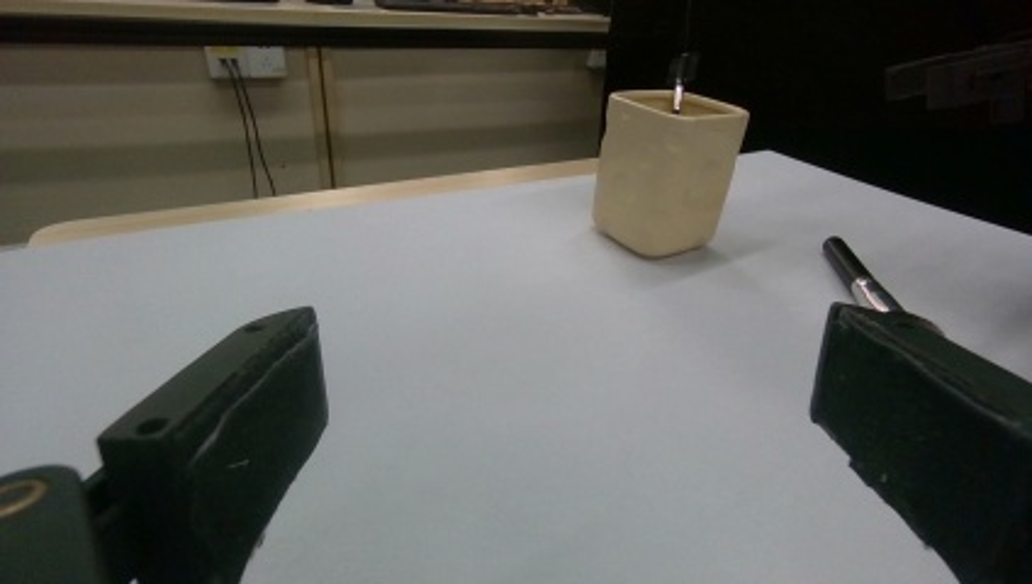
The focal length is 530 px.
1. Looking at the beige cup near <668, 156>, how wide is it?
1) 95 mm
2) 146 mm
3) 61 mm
1
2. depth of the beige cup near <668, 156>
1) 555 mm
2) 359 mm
2
